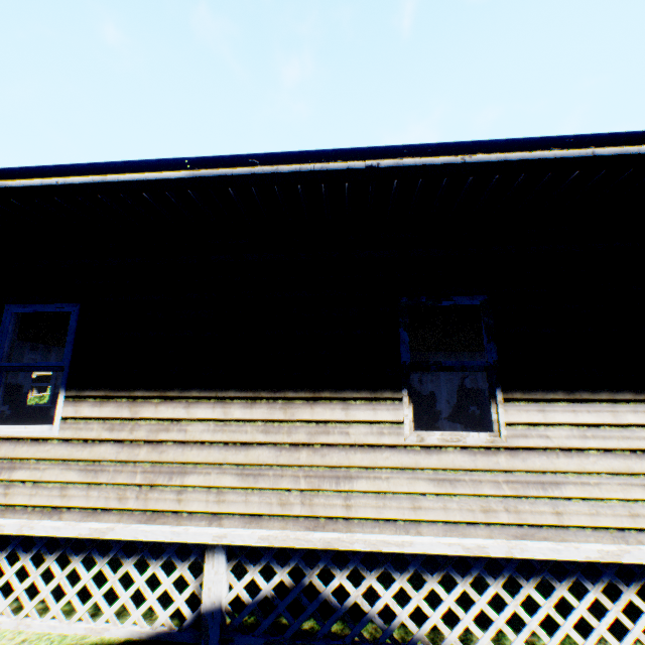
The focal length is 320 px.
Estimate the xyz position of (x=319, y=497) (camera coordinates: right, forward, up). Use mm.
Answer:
(-26, 3375, -1830)

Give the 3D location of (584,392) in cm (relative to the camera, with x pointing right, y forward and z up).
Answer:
(274, 338, -73)

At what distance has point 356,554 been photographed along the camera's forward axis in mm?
3305

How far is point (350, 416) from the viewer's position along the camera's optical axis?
11.6ft

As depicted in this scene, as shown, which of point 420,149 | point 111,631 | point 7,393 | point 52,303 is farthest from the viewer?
point 7,393

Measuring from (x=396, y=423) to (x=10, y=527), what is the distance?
4.30 meters

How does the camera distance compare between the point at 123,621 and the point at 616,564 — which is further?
the point at 123,621

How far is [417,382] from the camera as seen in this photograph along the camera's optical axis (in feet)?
43.2

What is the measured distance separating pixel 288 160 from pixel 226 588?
4281 millimetres

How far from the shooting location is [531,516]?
3.17 m

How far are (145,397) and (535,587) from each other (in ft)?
18.1

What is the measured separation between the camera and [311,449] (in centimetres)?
348

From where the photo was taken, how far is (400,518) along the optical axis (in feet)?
10.7

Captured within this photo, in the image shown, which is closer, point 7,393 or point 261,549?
point 261,549

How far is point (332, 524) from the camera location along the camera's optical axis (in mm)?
3309

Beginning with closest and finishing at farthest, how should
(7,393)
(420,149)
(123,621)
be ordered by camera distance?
1. (420,149)
2. (123,621)
3. (7,393)

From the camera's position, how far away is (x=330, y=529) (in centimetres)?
330

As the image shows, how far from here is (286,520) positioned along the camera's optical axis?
11.0 feet

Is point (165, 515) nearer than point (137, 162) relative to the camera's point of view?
No

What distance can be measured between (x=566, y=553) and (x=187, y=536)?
366 cm

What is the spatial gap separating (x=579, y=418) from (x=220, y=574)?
4027mm

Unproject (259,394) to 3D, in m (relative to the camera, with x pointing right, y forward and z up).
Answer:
(-0.71, 3.66, -0.82)

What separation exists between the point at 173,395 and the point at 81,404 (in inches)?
44.8
